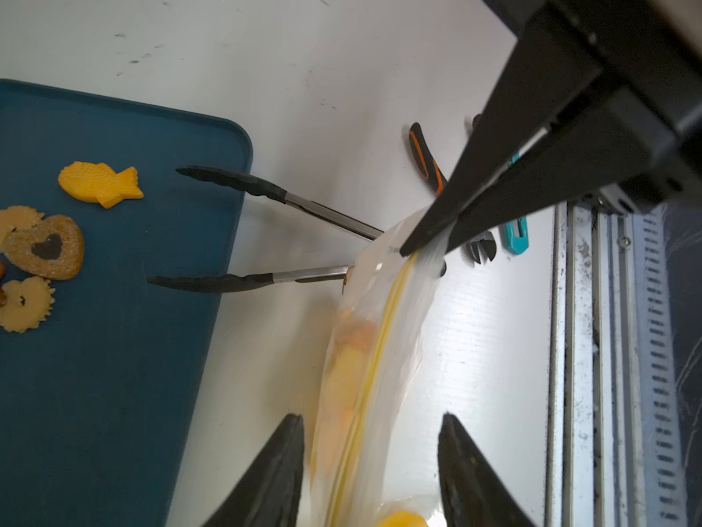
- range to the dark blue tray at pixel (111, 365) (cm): 25
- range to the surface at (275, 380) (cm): 26
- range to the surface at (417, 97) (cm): 34
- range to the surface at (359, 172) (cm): 31
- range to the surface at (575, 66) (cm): 8
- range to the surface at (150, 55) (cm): 33
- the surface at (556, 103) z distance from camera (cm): 8
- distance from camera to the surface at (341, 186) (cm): 30
